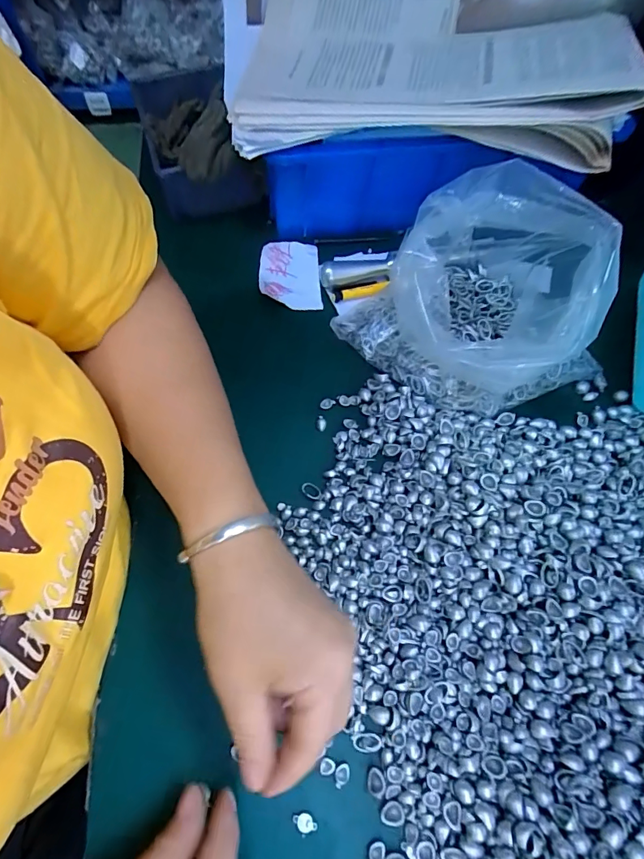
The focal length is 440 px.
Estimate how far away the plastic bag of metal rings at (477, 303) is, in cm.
30.9
